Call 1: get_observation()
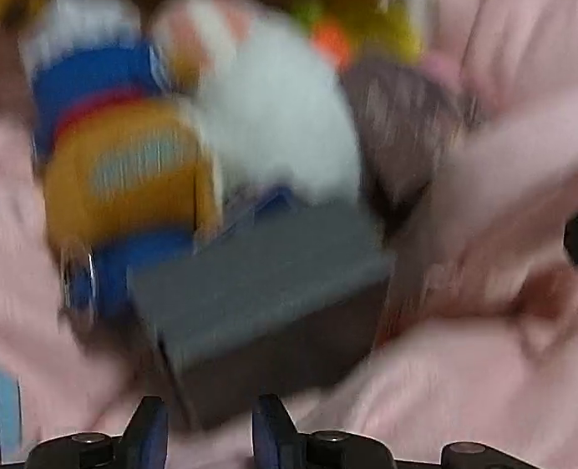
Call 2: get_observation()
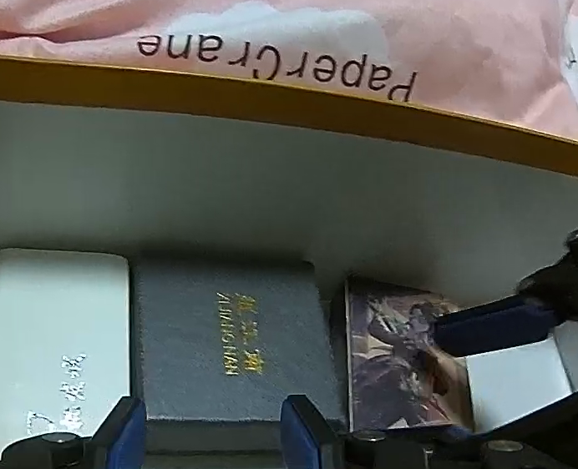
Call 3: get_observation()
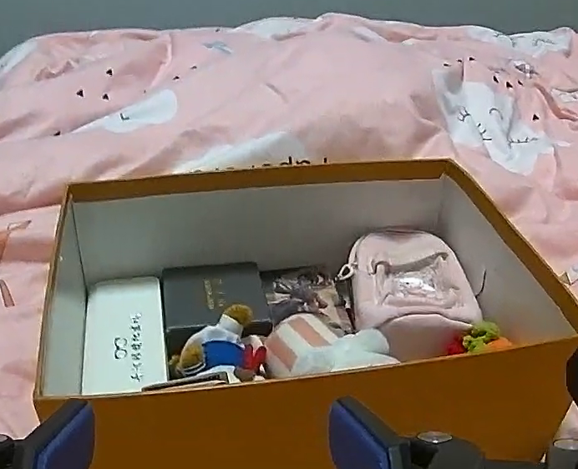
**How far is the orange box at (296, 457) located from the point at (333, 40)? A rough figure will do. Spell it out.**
fifty-eight centimetres

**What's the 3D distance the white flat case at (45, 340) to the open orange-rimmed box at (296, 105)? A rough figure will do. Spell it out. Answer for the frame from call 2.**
twelve centimetres

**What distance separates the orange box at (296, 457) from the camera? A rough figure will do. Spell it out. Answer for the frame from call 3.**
thirty centimetres

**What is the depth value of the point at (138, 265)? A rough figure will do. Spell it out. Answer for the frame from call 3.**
forty-seven centimetres

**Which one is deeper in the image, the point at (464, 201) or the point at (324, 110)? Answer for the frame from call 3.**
the point at (324, 110)

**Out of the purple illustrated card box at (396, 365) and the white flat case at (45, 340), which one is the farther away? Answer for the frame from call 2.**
the purple illustrated card box

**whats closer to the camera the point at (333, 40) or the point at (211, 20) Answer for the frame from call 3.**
the point at (333, 40)

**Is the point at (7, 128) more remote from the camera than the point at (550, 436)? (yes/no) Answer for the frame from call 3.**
yes

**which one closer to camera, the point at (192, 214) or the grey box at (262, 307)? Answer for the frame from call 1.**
the grey box at (262, 307)

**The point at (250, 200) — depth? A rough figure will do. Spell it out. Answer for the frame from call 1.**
twenty centimetres

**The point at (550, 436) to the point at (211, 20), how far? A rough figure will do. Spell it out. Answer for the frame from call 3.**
one hundred ninety-two centimetres

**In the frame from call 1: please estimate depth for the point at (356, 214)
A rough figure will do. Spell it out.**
nineteen centimetres

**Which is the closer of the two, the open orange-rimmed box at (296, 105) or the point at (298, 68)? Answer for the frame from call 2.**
the open orange-rimmed box at (296, 105)

